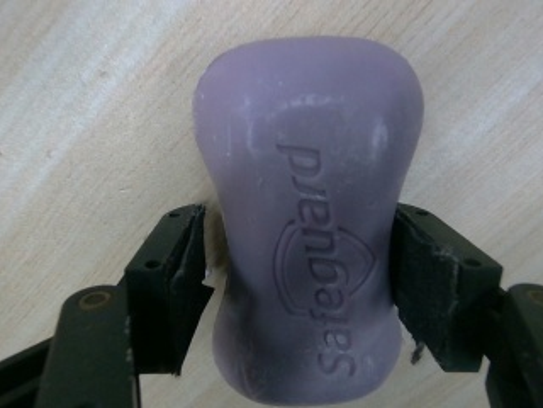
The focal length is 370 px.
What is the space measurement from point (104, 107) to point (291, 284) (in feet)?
0.229

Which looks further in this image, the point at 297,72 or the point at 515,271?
the point at 515,271

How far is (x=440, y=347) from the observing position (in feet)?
0.240

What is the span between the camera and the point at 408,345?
0.128 m

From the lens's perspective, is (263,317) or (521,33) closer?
(263,317)

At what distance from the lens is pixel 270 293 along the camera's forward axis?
7.7cm

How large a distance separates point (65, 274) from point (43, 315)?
17mm

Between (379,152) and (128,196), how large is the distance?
0.238ft

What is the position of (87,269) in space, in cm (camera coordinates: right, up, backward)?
(-5.7, -2.0, -11.1)

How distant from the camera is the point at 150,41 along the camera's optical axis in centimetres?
9.6

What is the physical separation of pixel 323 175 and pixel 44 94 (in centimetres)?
8.0

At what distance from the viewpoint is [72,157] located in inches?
4.02

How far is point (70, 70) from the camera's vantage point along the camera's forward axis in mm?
96

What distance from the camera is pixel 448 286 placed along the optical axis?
0.229 feet

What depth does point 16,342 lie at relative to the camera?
0.382 feet

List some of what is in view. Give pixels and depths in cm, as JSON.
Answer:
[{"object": "purple soap bar", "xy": [307, 170], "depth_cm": 6.9}, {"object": "wooden table", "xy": [33, 128], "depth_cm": 9.9}]

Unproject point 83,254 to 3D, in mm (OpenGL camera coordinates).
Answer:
(-57, -15, -110)

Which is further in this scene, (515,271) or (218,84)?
(515,271)
